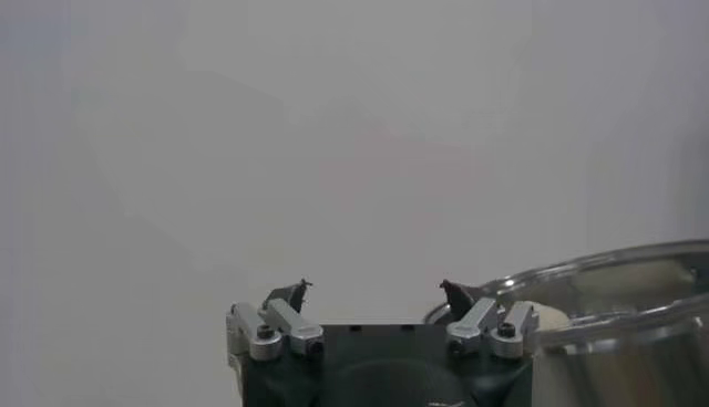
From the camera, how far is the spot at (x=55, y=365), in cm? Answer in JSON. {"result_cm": 48.9}
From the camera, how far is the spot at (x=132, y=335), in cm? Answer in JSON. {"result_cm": 50.7}
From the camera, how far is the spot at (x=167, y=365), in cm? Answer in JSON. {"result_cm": 51.1}
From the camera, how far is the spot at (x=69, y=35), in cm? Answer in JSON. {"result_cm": 51.9}
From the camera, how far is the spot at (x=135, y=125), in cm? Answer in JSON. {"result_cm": 52.9}
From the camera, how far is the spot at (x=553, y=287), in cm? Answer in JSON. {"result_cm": 45.6}
